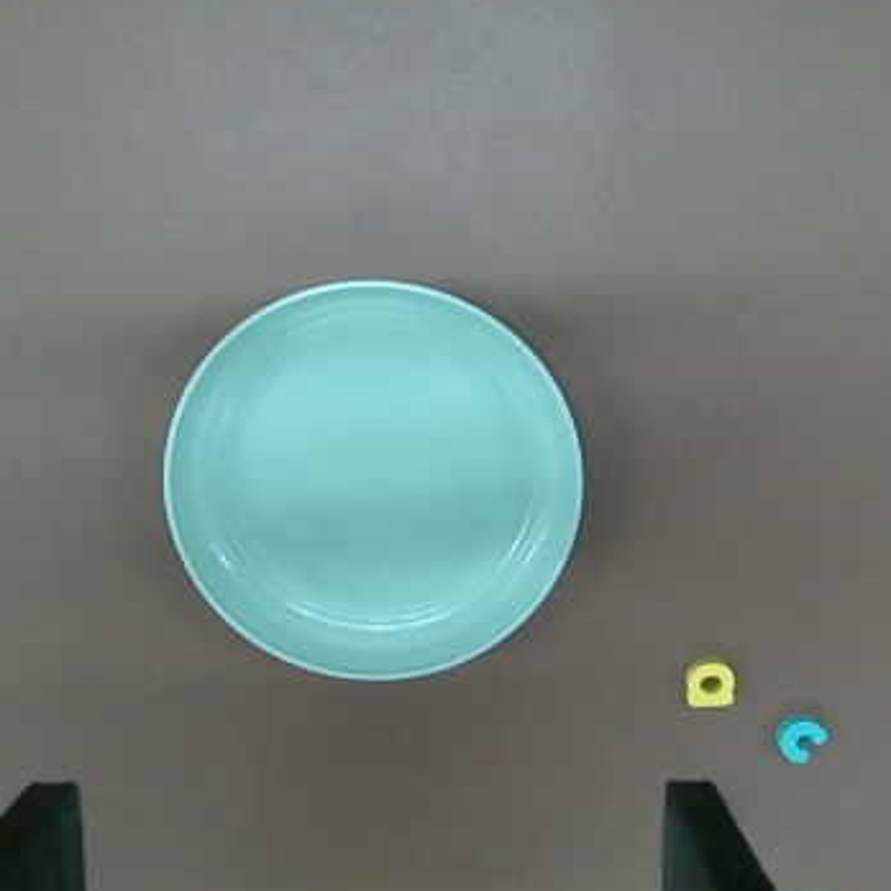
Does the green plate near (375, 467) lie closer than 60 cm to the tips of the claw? yes
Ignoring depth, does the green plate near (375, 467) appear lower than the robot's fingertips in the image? no
